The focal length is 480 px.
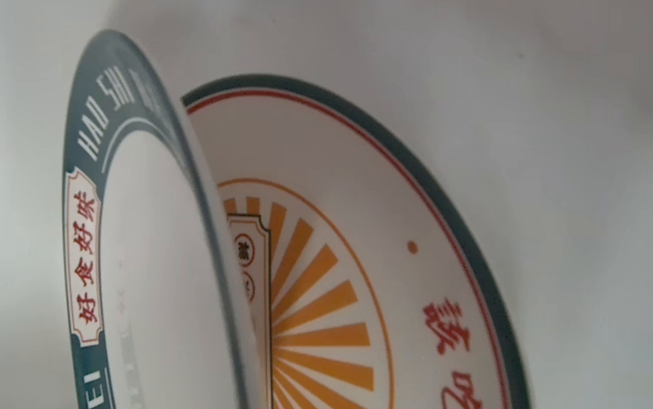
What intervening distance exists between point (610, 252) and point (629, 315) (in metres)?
0.01

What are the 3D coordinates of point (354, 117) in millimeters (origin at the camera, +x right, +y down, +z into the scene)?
(7, -24, 143)

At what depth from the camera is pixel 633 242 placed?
112 mm

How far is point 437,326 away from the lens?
13.0cm

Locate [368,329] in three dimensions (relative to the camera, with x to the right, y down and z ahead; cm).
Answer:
(1.1, 3.4, 14.4)

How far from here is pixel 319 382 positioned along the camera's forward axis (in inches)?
6.08

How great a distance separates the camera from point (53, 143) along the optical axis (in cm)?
19.4

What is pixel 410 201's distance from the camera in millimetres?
133

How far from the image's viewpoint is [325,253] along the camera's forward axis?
150 mm

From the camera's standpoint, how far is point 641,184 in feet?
0.36

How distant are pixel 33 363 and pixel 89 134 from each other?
119 millimetres

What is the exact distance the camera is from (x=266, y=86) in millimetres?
160

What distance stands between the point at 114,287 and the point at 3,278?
74 mm

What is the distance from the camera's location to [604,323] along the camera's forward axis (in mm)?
118

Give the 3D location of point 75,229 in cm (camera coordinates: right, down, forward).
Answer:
(-11.0, 1.0, 19.4)
